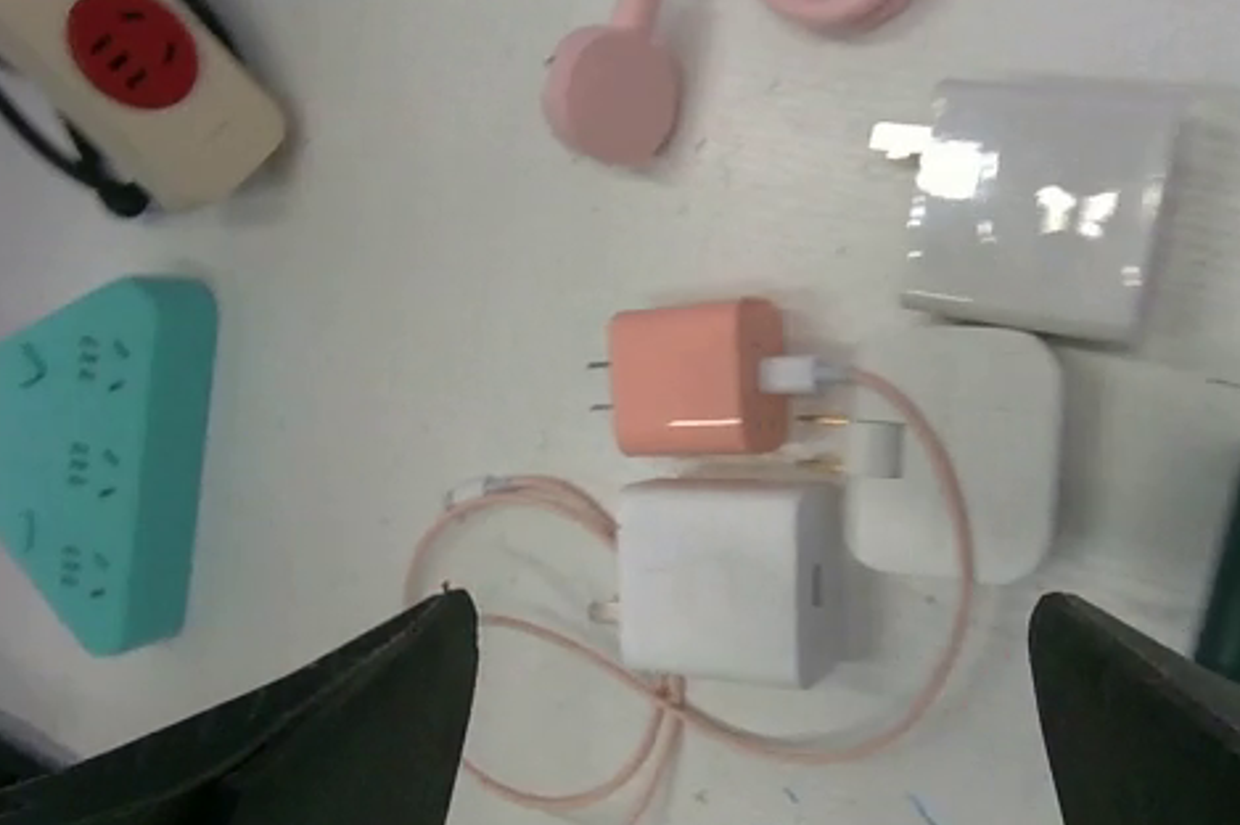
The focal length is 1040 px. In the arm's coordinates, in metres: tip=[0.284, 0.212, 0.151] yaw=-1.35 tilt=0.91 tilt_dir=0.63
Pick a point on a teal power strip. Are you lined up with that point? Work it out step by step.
Teal power strip: pixel (67, 427)
Where the gripper would land if it went straight down: (985, 535)
Error right in the image ≈ -0.344 m
Error up in the image ≈ 0.028 m
Image right, in the arm's axes = (cos(yaw), sin(yaw)) = (cos(-1.35), sin(-1.35)) = (0.219, -0.976)
Image up, in the arm's axes = (-sin(yaw), cos(yaw)) = (0.976, 0.219)
Move = error right × image right + error up × image up = -0.344 × (0.219, -0.976) + 0.028 × (0.976, 0.219) = (-0.048, 0.342) m
Target = tip + move = (0.284, 0.212) + (-0.048, 0.342) = (0.236, 0.554) m
Length of the move = √((-0.048)² + 0.342²) = 0.345 m
Lined up (within 0.02 m)? 0.345 ≥ 0.02, so no
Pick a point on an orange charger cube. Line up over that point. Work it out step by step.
Orange charger cube: pixel (683, 360)
Where the gripper would land if it went straight down: (985, 535)
Error right in the image ≈ -0.077 m
Error up in the image ≈ 0.045 m
Image right, in the arm's axes = (cos(yaw), sin(yaw)) = (cos(-1.35), sin(-1.35)) = (0.219, -0.976)
Image up, in the arm's axes = (-sin(yaw), cos(yaw)) = (0.976, 0.219)
Move = error right × image right + error up × image up = -0.077 × (0.219, -0.976) + 0.045 × (0.976, 0.219) = (0.027, 0.085) m
Target = tip + move = (0.284, 0.212) + (0.027, 0.085) = (0.311, 0.297) m
Length of the move = √(0.027² + 0.085²) = 0.089 m
Lined up before the move (within 0.02 m)? 0.089 ≥ 0.02, so no
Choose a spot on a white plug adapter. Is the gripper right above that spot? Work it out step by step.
White plug adapter: pixel (731, 564)
Where the gripper would land if it went straight down: (985, 535)
Error right in the image ≈ -0.066 m
Error up in the image ≈ -0.010 m
Image right, in the arm's axes = (cos(yaw), sin(yaw)) = (cos(-1.35), sin(-1.35)) = (0.219, -0.976)
Image up, in the arm's axes = (-sin(yaw), cos(yaw)) = (0.976, 0.219)
Move = error right × image right + error up × image up = -0.066 × (0.219, -0.976) + (-0.010) × (0.976, 0.219) = (-0.024, 0.062) m
Target = tip + move = (0.284, 0.212) + (-0.024, 0.062) = (0.260, 0.274) m
Length of the move = √((-0.024)² + 0.062²) = 0.066 m
Lined up (within 0.02 m)? 0.066 ≥ 0.02, so no
